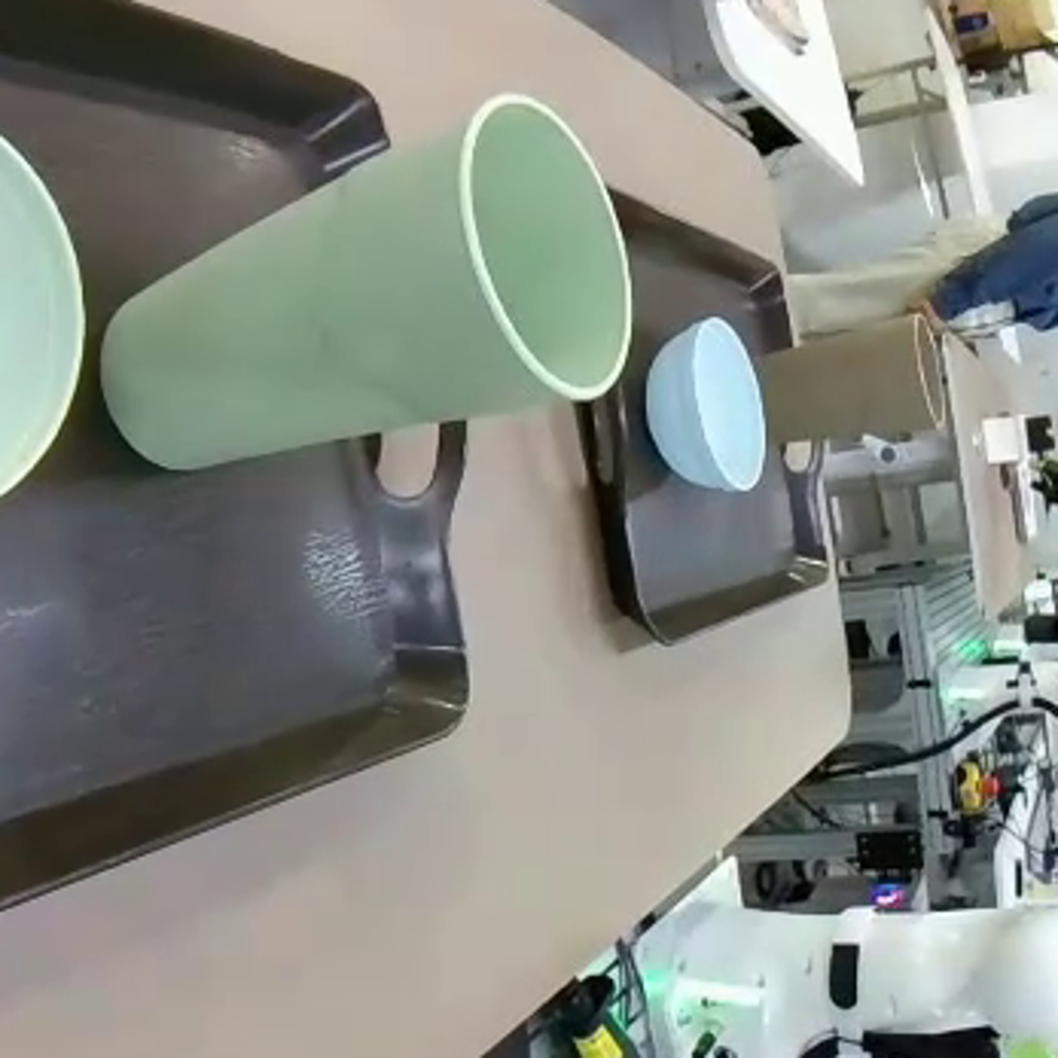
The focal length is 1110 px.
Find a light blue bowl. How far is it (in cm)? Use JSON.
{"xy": [699, 391], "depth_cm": 71.8}
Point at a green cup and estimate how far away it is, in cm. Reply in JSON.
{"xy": [443, 285], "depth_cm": 27.6}
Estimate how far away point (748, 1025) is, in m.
1.069
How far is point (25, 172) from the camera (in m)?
0.264
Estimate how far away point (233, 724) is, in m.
0.420
